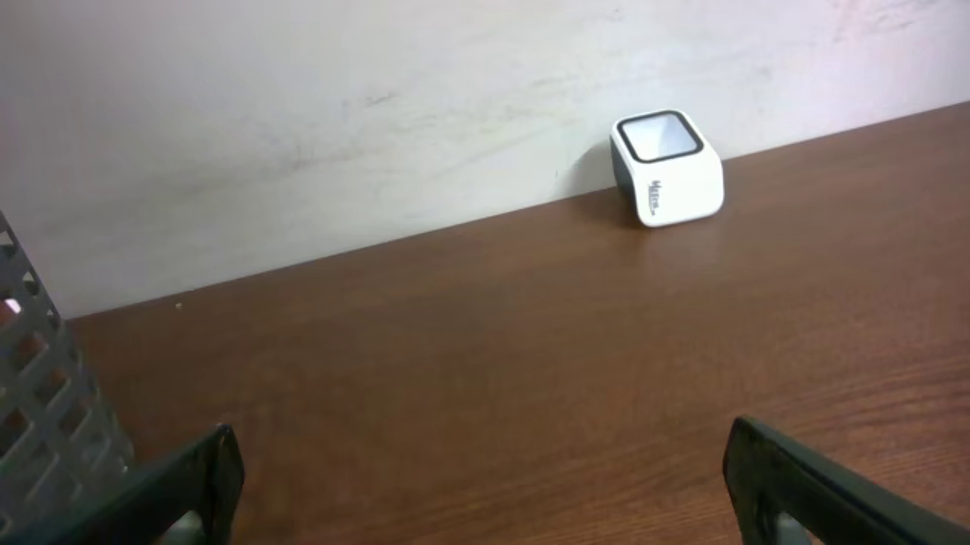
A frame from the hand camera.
how far r the fingers from the grey basket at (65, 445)
Report lengths in cm. Roughly is fine. Leave out the unit. 27
